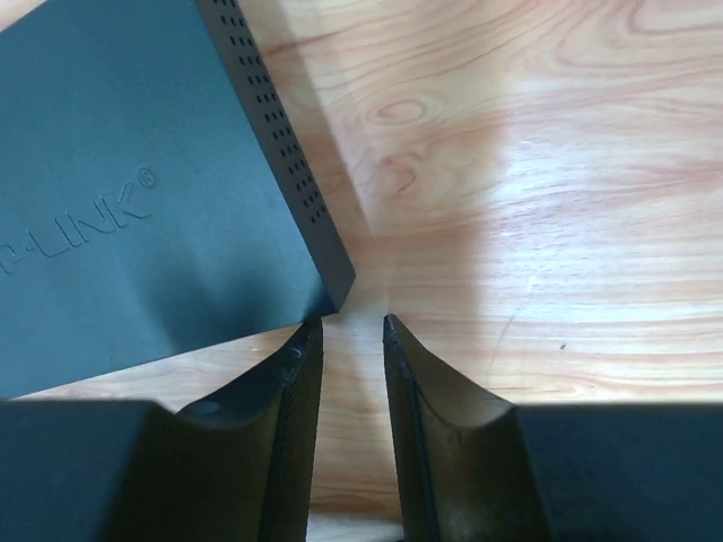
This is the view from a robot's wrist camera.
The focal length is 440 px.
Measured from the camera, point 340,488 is one hundred ninety millimetres away.
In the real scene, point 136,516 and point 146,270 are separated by one hundred twelve millimetres, point to point.
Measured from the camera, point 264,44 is one hundred twenty-two millimetres away.
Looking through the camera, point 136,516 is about thirty-one millimetres away.
